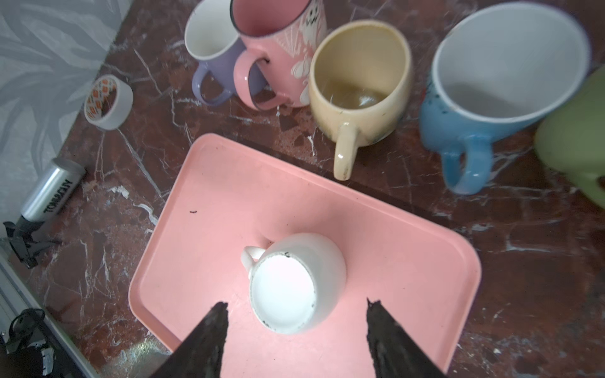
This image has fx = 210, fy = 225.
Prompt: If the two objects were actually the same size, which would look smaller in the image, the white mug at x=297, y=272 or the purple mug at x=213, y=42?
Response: the purple mug

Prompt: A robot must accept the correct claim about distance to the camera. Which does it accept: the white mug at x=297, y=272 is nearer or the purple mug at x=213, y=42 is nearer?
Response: the white mug is nearer

